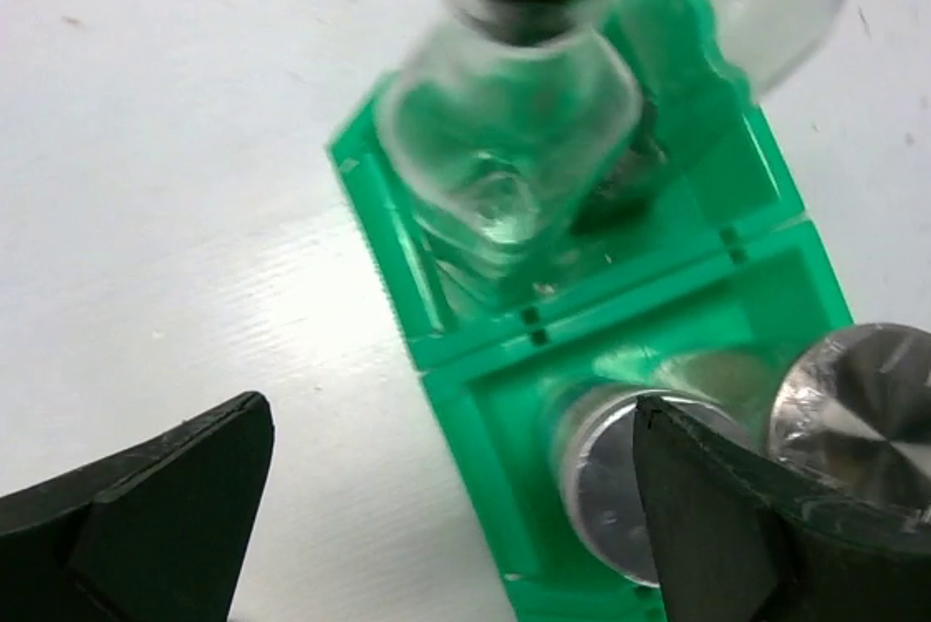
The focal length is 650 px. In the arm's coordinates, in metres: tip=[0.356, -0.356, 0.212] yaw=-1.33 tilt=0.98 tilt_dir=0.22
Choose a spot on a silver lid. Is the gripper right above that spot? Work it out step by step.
Silver lid: pixel (885, 413)
Where the gripper would land: (452, 403)
Error right in the picture: about 0.124 m
Error up in the picture: about -0.002 m
Picture right, in the arm's axes = (cos(yaw), sin(yaw)) = (cos(-1.33), sin(-1.33)) = (0.238, -0.971)
Picture up, in the arm's axes = (-sin(yaw), cos(yaw)) = (0.971, 0.238)
Move = error right * picture right + error up * picture up = 0.124 * (0.238, -0.971) + (-0.002) * (0.971, 0.238) = (0.028, -0.121) m
Target = tip + move = (0.356, -0.356) + (0.028, -0.121) = (0.384, -0.477) m
Length of the move = sqrt(0.028^2 + (-0.121)^2) = 0.124 m
Lined up (within 0.02 m)? 0.124 >= 0.02, so no
